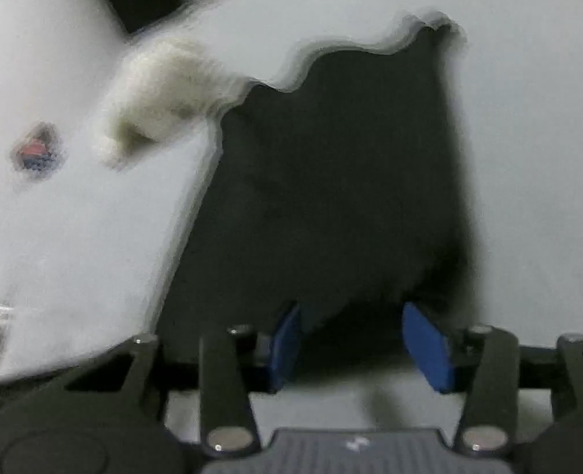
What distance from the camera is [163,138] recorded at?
22.77 inches

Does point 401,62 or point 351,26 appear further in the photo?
point 351,26

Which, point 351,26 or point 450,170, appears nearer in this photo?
point 450,170

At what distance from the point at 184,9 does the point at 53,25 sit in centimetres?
85.7

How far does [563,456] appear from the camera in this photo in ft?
0.145

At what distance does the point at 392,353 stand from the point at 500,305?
52mm

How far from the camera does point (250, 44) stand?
659mm

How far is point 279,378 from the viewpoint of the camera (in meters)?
0.098

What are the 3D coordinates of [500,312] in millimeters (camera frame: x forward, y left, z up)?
(169, -89, -34)

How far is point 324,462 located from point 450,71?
1.047 ft

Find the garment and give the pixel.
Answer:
(341, 182)

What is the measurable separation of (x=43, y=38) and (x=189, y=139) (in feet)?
6.439

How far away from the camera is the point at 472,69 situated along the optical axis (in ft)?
0.945

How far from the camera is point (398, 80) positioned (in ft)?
0.982

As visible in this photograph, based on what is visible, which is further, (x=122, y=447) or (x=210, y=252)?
(x=210, y=252)

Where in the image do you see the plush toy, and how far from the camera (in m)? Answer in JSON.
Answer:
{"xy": [156, 101], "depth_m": 0.551}

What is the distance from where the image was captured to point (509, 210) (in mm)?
198

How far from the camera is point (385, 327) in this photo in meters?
0.179

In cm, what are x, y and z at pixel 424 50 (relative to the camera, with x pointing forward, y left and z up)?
(31.6, -10.5, 15.2)
